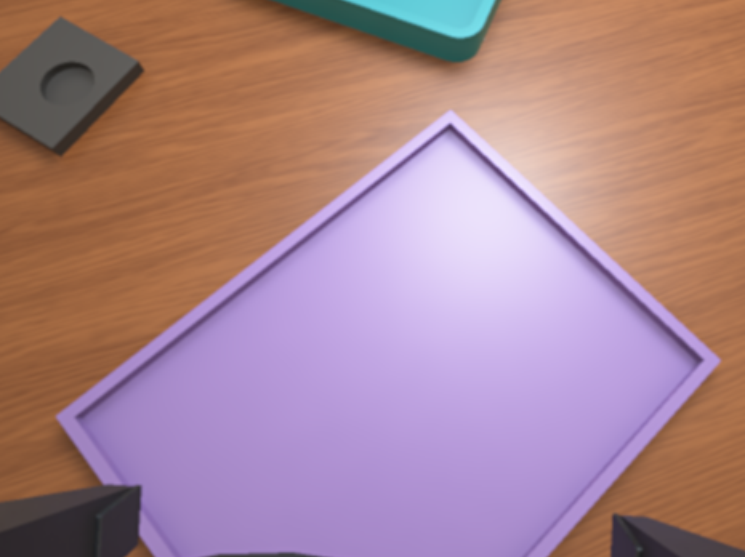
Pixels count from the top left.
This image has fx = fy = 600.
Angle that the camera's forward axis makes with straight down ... 19°
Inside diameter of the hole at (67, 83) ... 31 millimetres
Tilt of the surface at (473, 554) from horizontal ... 0°
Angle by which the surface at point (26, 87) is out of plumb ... 90°
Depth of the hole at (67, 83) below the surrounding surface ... 6 millimetres
